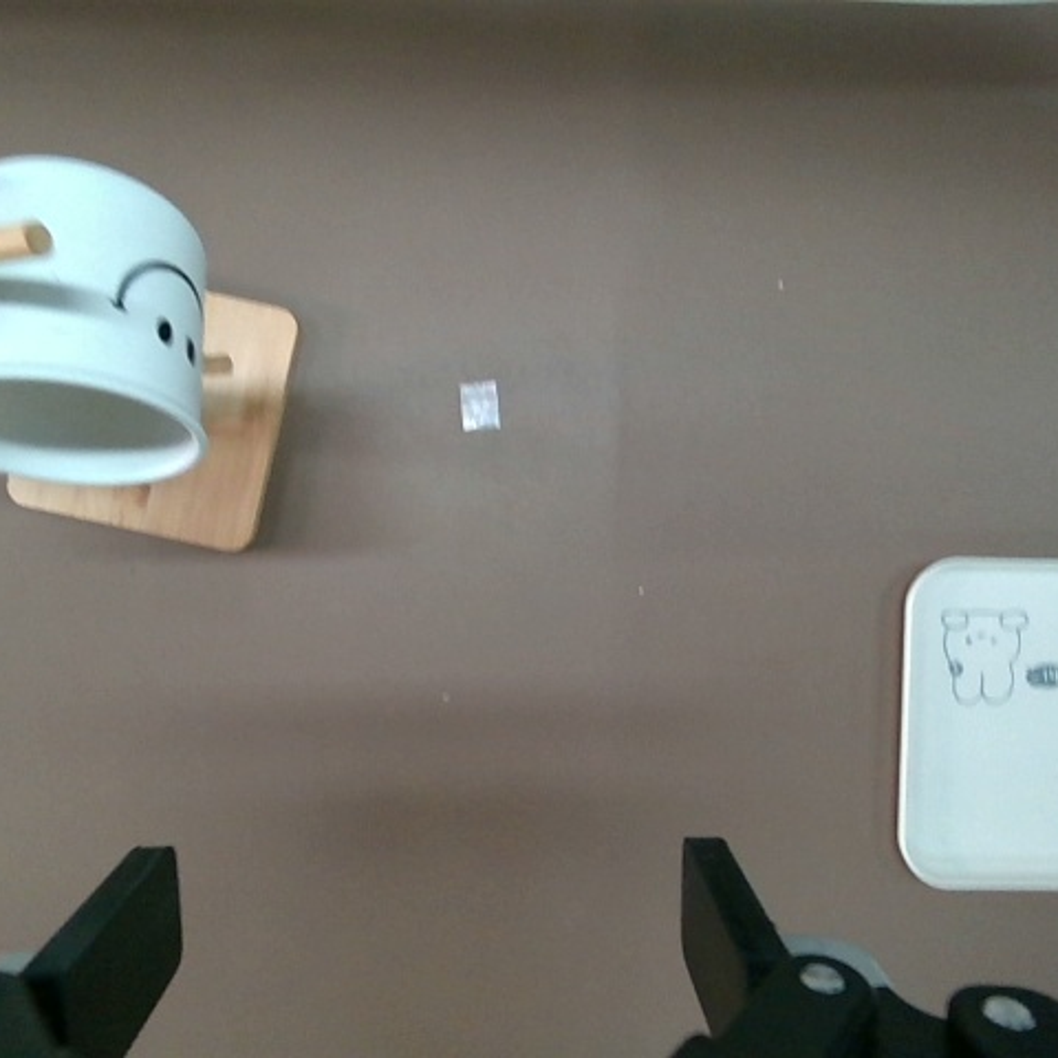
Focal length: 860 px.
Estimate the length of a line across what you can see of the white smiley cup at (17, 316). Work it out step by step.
Real size ≈ 11.5 cm
Edge pixels: (17, 157), (17, 474)
Size in pixels = 474 − 157 = 317 px
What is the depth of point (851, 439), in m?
0.569
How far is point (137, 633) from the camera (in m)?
0.559
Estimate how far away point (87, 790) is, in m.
0.559
